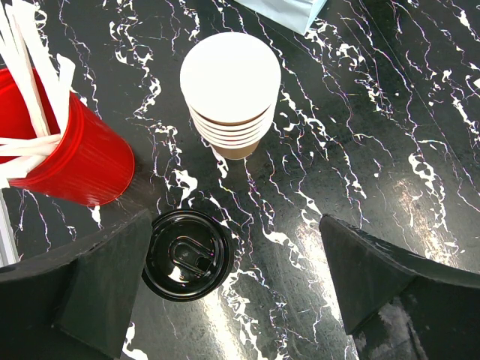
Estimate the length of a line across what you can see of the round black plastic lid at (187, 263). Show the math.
Actual span ≈ 8.6 cm
Endpoints: (181, 300), (198, 211)
Apparent span = √((198 - 181)² + (300 - 211)²) = 91 px
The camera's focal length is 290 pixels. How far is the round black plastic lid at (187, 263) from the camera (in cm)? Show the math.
Depth = focal length × actual span / apparent span = 290 × 8.6 / 91 = 27.4 cm
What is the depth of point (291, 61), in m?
0.43
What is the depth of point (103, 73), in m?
0.43
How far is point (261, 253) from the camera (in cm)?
37.3
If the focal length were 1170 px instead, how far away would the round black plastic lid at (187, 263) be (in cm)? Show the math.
Depth = focal length × actual span / apparent span = 1170 × 8.6 / 91 = 110.6 cm
